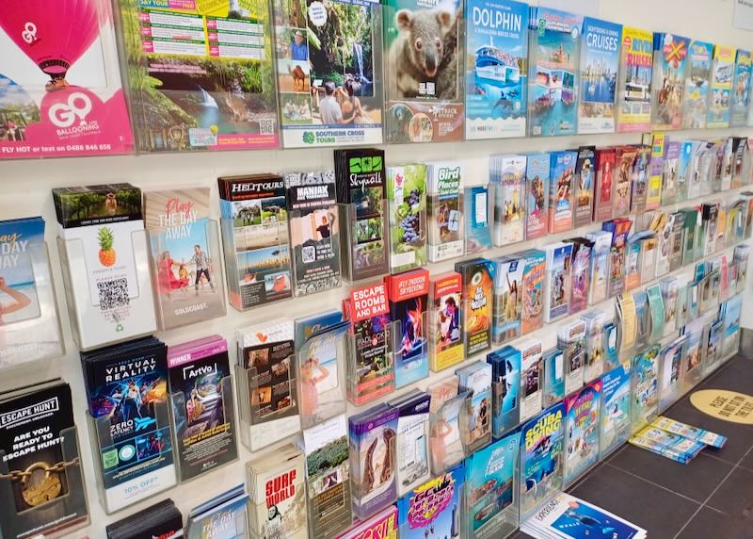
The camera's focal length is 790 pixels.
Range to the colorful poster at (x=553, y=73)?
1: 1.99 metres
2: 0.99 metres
1: 1.99 metres
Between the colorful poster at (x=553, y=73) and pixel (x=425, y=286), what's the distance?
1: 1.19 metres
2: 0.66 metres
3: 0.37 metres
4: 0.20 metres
2: 0.66 metres
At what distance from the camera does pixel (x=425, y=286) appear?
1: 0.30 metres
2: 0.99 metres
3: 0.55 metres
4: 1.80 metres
4: 1.80 metres
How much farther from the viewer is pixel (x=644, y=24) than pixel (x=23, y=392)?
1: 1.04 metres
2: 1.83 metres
1: 1.04 metres
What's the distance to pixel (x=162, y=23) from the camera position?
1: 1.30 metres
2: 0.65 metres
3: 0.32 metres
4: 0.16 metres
1: 1.30 metres
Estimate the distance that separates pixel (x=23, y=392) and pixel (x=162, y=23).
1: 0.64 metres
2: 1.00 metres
1: 0.64 metres
